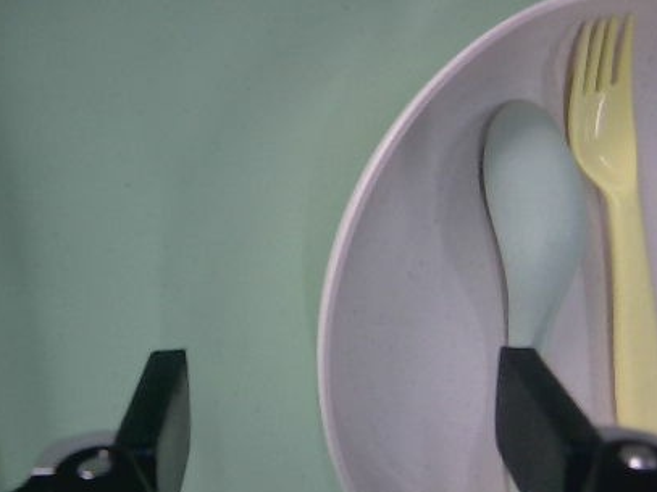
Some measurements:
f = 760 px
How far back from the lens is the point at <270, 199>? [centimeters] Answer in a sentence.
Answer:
From where the picture was taken, the point at <270, 199> is about 19.8 cm away.
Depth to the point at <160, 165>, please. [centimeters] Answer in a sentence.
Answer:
From where the picture was taken, the point at <160, 165> is about 18.4 cm away.
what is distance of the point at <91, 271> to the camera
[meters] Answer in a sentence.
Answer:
The camera is separated from the point at <91, 271> by 0.183 m.
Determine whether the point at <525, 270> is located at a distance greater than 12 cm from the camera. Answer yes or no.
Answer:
Yes.
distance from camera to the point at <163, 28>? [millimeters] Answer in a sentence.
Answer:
Seen from the camera, the point at <163, 28> lies at a depth of 177 mm.
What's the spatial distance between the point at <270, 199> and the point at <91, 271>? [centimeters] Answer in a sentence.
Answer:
A string stretched from the point at <270, 199> to the point at <91, 271> would measure 4.9 cm.
